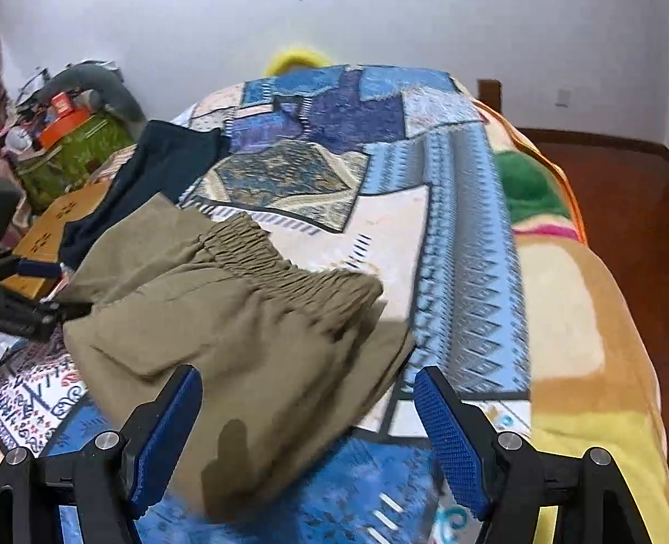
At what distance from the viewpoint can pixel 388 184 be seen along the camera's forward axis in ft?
1.437

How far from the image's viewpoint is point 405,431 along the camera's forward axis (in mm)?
181

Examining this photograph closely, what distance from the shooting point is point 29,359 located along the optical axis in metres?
0.185

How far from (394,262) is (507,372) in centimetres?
15.4

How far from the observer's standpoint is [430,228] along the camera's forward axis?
1.095ft

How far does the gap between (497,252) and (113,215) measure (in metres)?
0.559

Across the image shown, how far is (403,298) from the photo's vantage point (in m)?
0.275

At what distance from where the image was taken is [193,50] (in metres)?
1.273

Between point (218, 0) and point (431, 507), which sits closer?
point (431, 507)

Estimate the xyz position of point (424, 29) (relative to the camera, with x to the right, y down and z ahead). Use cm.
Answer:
(40.4, -103.5, 116.4)

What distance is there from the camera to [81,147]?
48.58 inches

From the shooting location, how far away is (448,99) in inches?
20.20

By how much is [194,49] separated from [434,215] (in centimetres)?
154.9

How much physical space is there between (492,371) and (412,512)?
0.321 ft

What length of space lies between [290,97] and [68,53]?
5.471ft

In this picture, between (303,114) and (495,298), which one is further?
(303,114)

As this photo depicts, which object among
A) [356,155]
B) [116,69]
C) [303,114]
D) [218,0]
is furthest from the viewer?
[116,69]

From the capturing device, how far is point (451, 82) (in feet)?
2.020

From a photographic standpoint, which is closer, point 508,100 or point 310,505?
point 310,505

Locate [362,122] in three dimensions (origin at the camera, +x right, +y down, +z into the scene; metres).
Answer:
(0.054, -0.270, 0.582)

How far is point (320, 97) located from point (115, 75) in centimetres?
138.9

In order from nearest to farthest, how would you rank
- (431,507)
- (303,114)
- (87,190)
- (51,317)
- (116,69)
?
(431,507) → (51,317) → (303,114) → (87,190) → (116,69)

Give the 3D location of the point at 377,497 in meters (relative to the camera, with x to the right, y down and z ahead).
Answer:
(0.025, 0.116, 0.150)
